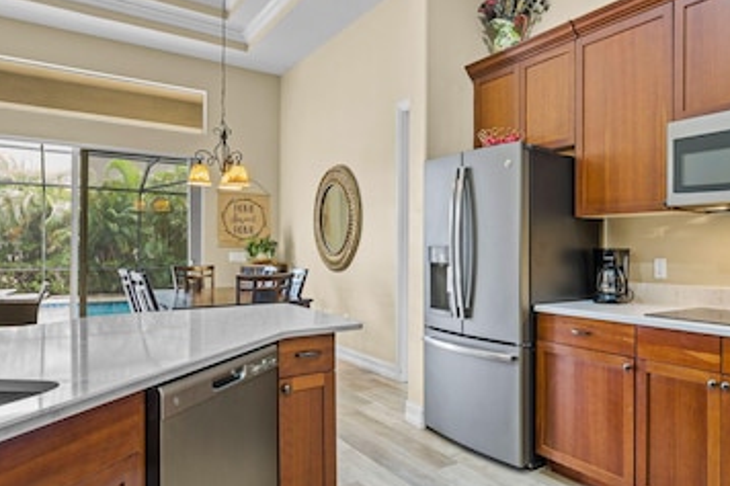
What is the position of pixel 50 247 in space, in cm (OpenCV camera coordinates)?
(-326, 5, 664)

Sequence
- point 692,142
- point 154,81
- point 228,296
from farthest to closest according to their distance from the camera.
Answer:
point 154,81 > point 228,296 > point 692,142

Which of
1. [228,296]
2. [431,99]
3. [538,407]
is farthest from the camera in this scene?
[228,296]

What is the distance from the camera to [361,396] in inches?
172

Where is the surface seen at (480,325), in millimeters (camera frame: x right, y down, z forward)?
(674, 466, 2987)

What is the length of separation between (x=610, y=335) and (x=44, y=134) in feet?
20.2

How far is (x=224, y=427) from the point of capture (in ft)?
5.74

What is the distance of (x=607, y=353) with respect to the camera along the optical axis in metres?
2.36

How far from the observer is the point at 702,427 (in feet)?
6.34

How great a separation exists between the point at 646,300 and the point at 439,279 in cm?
124

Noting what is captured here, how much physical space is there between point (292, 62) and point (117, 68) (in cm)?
187

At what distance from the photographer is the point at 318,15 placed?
5634mm

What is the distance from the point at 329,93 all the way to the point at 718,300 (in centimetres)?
486

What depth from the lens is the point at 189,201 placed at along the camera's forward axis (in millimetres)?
7212

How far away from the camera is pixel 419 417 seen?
358 centimetres

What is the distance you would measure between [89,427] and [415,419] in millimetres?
2602

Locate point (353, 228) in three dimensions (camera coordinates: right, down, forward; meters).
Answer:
(-0.06, -0.14, 5.65)

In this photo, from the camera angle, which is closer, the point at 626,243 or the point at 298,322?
the point at 298,322

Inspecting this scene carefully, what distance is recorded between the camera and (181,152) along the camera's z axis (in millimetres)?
7069

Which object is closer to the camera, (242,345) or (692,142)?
(242,345)

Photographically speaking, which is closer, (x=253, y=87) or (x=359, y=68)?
(x=359, y=68)

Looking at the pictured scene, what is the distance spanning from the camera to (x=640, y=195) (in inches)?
97.9

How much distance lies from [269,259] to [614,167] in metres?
4.97
